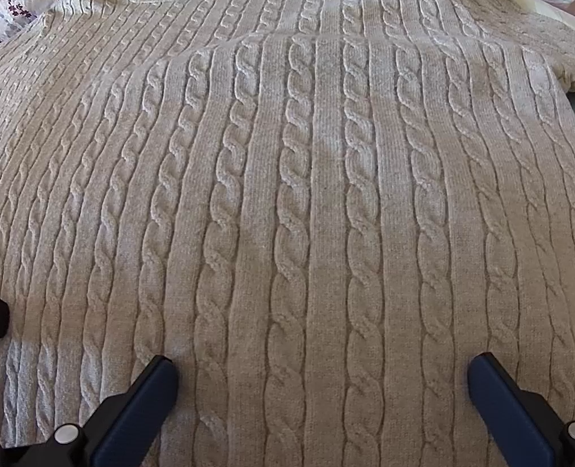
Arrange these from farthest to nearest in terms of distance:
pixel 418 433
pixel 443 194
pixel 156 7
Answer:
pixel 156 7 → pixel 443 194 → pixel 418 433

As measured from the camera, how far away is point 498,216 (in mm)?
109

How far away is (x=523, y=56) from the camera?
0.141 m

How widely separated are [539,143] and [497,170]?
0.107ft

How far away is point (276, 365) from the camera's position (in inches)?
3.88

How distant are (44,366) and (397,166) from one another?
0.508 ft

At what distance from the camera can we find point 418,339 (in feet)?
0.318

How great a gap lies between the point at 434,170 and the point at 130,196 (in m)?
0.117

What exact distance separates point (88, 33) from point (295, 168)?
25.1cm

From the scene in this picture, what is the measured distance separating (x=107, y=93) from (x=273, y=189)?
5.05 inches

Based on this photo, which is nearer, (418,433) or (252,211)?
(418,433)

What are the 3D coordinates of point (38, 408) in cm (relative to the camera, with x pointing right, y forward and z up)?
(-10.0, 9.8, -6.4)

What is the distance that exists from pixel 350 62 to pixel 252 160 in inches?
2.71

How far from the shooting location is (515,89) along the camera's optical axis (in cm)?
13.4

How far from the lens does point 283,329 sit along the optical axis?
0.103 meters

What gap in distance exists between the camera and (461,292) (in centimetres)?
10.1

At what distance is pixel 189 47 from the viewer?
180 mm

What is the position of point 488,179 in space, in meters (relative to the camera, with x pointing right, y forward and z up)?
(0.075, 0.116, 0.022)

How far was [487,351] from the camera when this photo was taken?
0.092m

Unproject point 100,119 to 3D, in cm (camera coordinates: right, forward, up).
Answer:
(-9.9, 15.9, 6.2)

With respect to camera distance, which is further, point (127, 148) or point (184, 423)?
point (127, 148)

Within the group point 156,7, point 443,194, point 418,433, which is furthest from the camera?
point 156,7

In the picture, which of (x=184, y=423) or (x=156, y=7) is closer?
(x=184, y=423)
